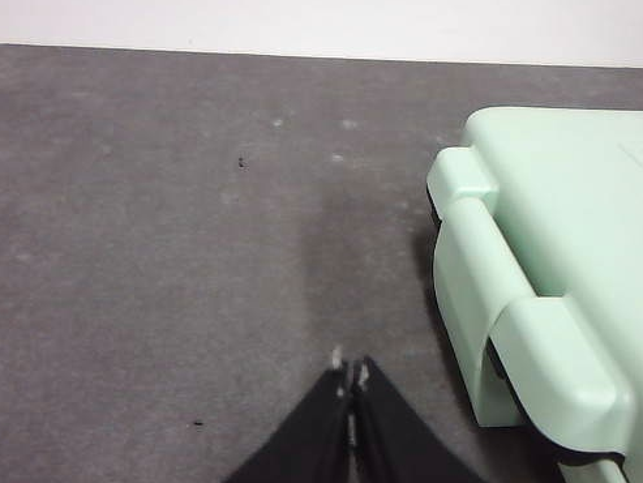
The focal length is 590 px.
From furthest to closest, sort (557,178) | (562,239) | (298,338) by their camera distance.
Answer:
1. (298,338)
2. (557,178)
3. (562,239)

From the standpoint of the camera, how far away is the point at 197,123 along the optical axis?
50.8 cm

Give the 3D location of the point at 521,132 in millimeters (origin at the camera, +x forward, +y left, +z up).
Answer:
(309, -106, 58)

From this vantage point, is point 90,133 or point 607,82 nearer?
point 90,133

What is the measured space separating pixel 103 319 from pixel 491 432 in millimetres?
193

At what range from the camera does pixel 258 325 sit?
11.95 inches

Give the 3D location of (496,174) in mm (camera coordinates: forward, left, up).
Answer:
(282, -85, 33)

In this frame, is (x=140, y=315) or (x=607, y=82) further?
(x=607, y=82)

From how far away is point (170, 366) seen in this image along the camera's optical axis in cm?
27.9

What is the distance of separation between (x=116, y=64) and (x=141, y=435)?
1.568 ft

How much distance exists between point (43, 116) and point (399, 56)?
38.4cm

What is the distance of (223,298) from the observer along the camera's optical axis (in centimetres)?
32.0

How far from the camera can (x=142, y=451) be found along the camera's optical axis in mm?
241

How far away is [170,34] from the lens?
65.4 centimetres

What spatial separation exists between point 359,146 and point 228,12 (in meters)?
0.27

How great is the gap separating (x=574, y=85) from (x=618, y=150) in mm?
401

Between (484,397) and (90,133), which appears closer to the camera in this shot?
(484,397)

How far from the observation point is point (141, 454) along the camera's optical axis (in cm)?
24.0

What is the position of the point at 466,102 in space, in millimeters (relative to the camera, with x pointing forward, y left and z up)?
(587, -145, 140)

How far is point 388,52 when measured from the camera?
26.76 inches

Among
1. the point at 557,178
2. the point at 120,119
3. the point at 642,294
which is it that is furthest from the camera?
the point at 120,119

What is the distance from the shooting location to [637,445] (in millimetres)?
169

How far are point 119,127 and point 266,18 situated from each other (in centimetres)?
24.1
